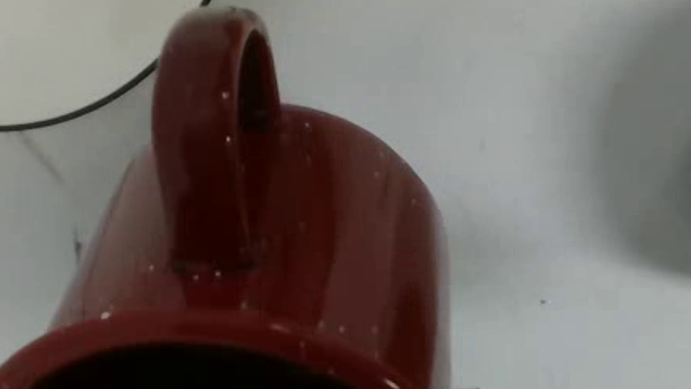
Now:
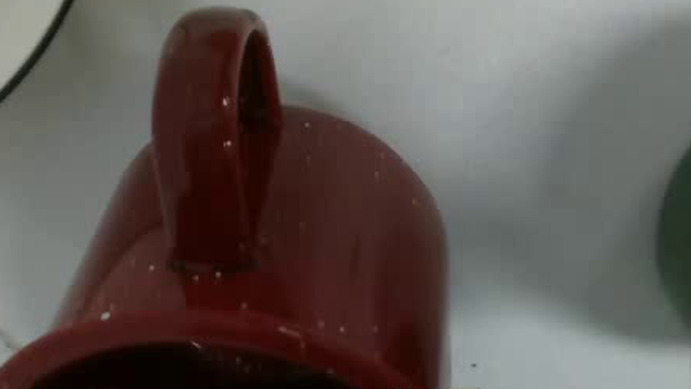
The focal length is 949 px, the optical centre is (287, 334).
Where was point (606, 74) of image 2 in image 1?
[641, 48]
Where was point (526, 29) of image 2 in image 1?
[572, 13]
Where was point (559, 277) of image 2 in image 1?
[609, 226]
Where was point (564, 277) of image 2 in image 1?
[613, 226]
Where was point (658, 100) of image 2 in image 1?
[686, 68]
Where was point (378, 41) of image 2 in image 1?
[449, 29]
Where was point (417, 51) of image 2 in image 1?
[482, 36]
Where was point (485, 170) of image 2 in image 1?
[541, 134]
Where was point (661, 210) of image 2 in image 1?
out of view
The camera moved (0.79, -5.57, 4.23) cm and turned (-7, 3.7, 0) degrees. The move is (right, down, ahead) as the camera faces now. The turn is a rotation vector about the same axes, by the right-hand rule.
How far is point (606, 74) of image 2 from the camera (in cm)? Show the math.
In image 1: (641, 48)
Lens distortion: small
With the camera's turn undone = (641, 48) rotated by (7, -3.7, 0) degrees = (587, -76)
Parallax in y = -76 - 74 = -150 px
Pixels from centre = -76 - 334 = -410 px
Depth = (focal length · move down - pixels from centre · move ahead) / parallax = (949 · (-5.57) - (-410) · 4.23) / (-150) = (-5285.93 - (-1734.3)) / (-150) = -3551.63 / (-150) = 23.7 cm
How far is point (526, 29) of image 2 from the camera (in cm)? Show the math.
In image 1: (572, 13)
Lens distortion: small
With the camera's turn undone = (572, 13) rotated by (7, -3.7, 0) degrees = (519, -115)
Parallax in y = -115 - 29 = -144 px
Pixels from centre = -115 - 334 = -449 px
Depth = (focal length · move down - pixels from centre · move ahead) / parallax = (949 · (-5.57) - (-449) · 4.23) / (-144) = (-5285.93 - (-1899.27)) / (-144) = -3386.66 / (-144) = 23.5 cm
